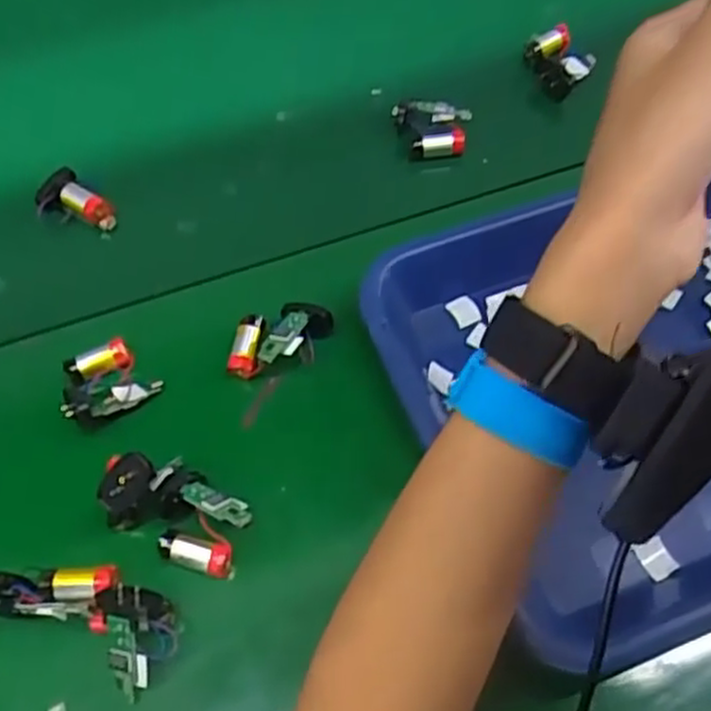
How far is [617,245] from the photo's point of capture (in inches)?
9.93

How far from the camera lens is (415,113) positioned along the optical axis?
528 mm

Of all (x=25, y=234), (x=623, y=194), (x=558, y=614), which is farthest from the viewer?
(x=25, y=234)

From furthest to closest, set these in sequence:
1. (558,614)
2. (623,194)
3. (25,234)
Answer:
(25,234), (558,614), (623,194)

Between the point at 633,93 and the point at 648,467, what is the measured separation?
130mm

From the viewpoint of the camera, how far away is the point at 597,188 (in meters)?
0.257

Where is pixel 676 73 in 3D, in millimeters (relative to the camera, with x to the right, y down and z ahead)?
(112, -99, 264)

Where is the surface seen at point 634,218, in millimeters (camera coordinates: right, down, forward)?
(93, -46, 251)

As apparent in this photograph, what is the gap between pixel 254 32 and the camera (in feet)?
3.185

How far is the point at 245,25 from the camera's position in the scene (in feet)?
3.120

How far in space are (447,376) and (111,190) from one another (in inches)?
10.11

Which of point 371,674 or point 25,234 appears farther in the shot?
point 25,234

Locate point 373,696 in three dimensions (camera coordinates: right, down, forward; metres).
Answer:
(0.006, 0.118, 0.261)

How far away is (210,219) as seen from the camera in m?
0.527

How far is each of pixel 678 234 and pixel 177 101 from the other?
91.1 cm

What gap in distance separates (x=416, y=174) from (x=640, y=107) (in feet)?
0.946

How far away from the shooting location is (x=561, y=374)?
0.839 feet

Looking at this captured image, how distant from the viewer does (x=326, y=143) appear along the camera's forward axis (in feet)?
1.762

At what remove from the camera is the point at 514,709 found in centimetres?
35.0

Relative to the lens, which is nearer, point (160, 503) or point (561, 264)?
point (561, 264)

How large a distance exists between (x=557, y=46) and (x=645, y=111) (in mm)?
354

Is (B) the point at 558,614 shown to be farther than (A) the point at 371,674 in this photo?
Yes

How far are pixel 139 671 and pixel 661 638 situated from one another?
9.50 inches
